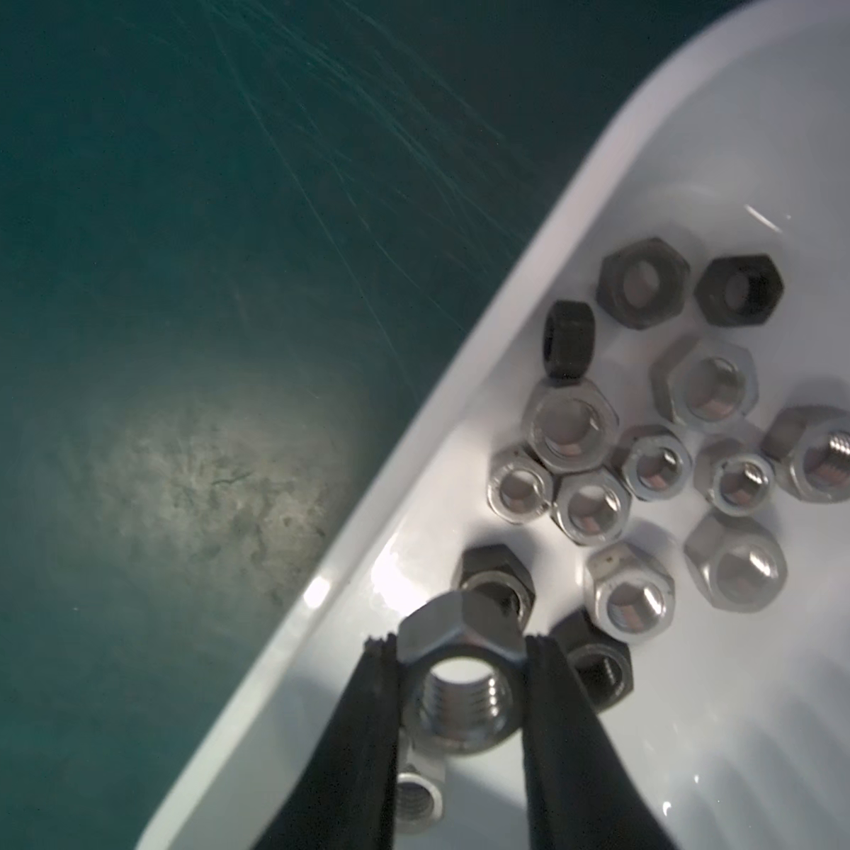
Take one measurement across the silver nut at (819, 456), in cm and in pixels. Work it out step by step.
Real size ≈ 2.7 cm
Edge pixels: (819, 406), (819, 502)
Apparent size = 502 − 406 = 96 px
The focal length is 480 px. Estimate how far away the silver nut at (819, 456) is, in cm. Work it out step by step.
Distance from the camera = focal length × real size ÷ apparent size = 480 × 2.7 ÷ 96 = 13.5 cm
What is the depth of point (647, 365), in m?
0.141
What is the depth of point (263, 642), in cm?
15.9
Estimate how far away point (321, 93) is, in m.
0.131
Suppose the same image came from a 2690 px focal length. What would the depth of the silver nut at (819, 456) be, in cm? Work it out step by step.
Distance from the camera = focal length × real size ÷ apparent size = 2690 × 2.7 ÷ 96 = 75.7 cm
